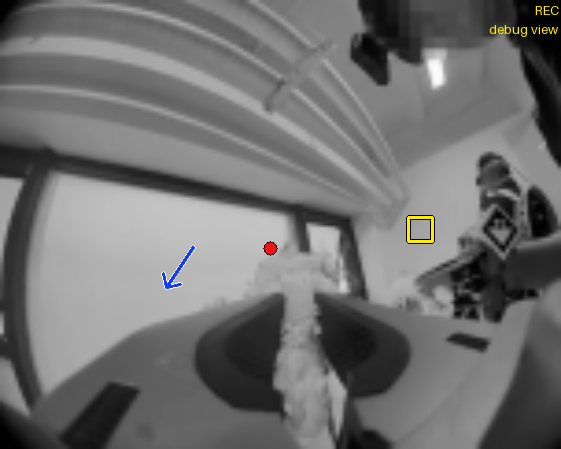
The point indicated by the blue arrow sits 60 centimeters from the camera.
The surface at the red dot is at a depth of 104 centimeters.
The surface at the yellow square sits 166 centimeters from the camera.
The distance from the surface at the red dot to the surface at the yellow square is 209 centimeters.
